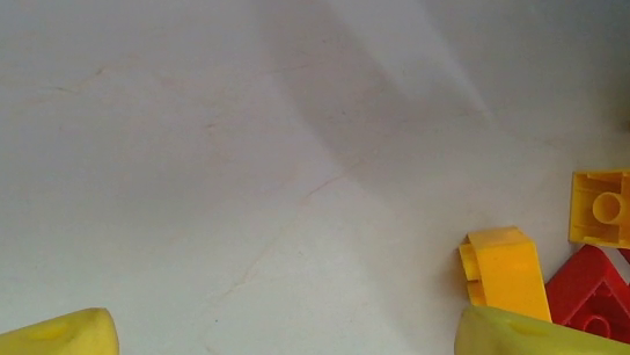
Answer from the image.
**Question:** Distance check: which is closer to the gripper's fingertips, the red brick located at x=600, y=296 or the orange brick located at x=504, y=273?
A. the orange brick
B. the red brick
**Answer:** A

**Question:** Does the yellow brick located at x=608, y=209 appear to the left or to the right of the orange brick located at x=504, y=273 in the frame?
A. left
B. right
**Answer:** B

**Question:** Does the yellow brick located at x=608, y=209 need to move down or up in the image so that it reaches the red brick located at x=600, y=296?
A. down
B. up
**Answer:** A

